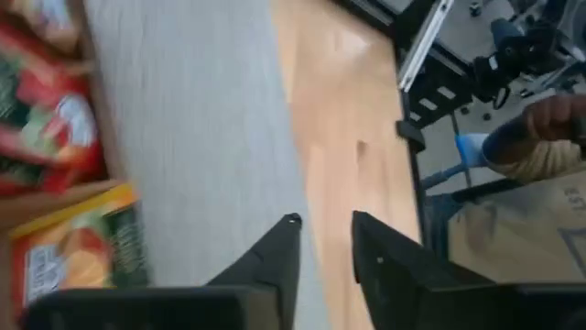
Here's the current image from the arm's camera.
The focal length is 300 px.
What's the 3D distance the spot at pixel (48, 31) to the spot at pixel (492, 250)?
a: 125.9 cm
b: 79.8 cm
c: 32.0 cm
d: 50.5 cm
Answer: b: 79.8 cm
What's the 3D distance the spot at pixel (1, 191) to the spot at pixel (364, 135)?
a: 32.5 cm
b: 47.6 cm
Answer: a: 32.5 cm
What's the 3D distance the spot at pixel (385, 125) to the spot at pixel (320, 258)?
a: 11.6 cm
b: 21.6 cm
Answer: b: 21.6 cm
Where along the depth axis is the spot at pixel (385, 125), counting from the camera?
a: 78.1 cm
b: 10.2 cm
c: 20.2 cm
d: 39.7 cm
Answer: d: 39.7 cm
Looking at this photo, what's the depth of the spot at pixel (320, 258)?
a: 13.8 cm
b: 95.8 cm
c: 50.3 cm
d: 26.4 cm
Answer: d: 26.4 cm
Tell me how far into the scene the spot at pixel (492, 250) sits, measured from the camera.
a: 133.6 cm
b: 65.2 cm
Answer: b: 65.2 cm
